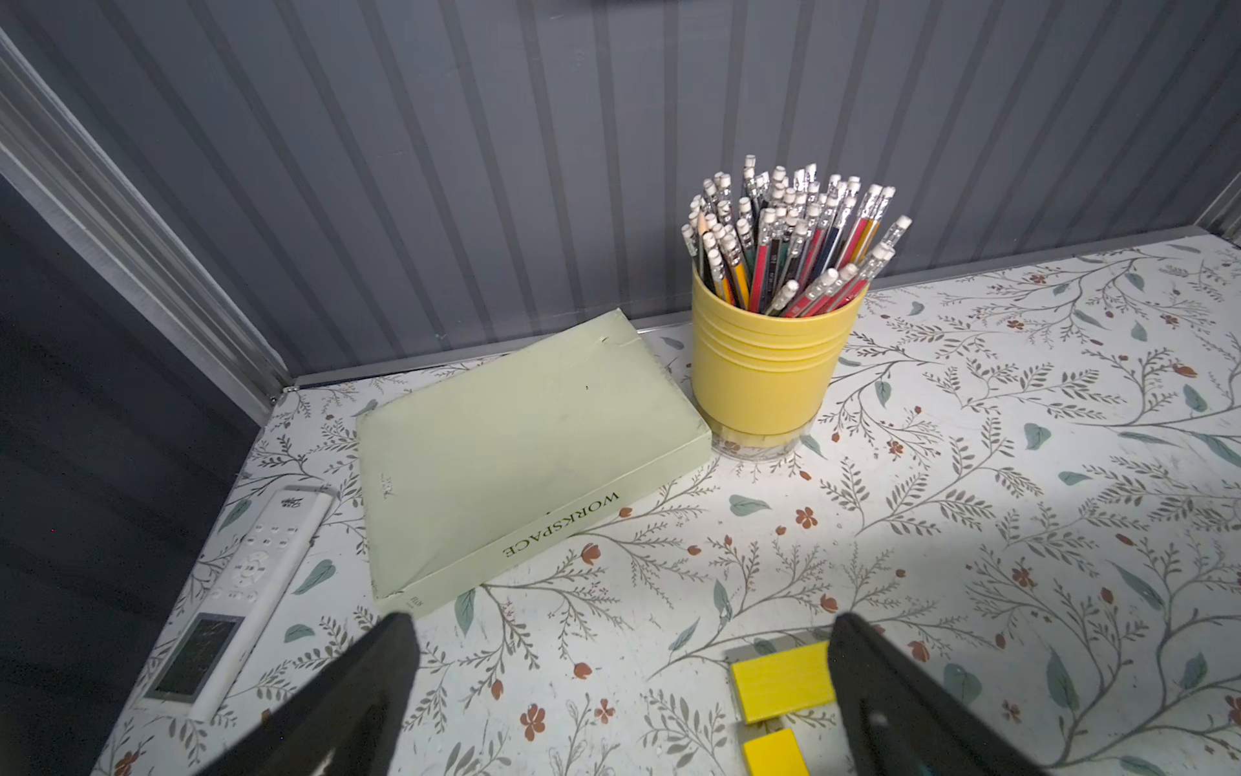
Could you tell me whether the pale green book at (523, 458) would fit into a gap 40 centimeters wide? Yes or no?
yes
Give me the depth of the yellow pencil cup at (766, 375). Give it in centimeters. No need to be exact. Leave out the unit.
30
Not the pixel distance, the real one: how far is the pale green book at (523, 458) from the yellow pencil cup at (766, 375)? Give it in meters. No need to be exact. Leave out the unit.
0.20
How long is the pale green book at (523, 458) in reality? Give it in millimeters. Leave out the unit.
269
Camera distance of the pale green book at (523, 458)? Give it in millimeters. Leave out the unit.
355
